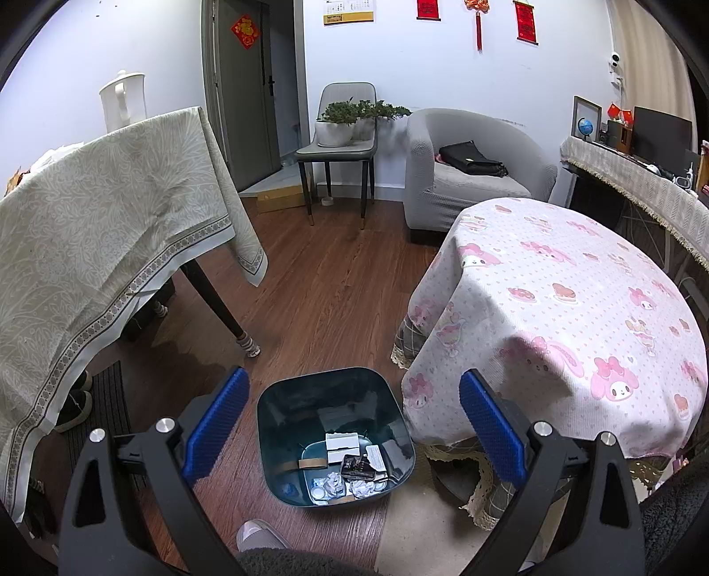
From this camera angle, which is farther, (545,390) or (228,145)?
(228,145)

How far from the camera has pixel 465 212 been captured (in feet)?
1.234

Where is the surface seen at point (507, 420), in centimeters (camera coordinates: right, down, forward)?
(5.3, 4.3, 7.4)

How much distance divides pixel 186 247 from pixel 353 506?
0.643 meters

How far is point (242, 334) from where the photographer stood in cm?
76.4

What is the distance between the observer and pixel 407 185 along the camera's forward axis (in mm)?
1135

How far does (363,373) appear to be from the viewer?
45.5cm

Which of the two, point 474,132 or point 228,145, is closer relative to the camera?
point 474,132

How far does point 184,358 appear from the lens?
80.5cm

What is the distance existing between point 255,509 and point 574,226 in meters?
0.894

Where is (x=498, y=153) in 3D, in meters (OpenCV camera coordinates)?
(0.796, -0.765, 1.182)

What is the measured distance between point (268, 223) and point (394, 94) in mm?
1135

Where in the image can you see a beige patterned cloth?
(97, 221)

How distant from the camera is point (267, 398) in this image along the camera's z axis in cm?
42.3

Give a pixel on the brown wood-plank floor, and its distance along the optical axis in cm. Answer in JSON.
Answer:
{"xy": [328, 283], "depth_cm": 109.8}

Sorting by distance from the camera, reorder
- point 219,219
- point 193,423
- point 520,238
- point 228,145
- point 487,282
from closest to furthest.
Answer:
point 193,423, point 487,282, point 520,238, point 219,219, point 228,145

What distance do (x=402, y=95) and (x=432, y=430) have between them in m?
1.720

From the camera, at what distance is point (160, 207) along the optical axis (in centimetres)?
36.1

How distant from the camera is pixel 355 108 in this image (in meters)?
1.137
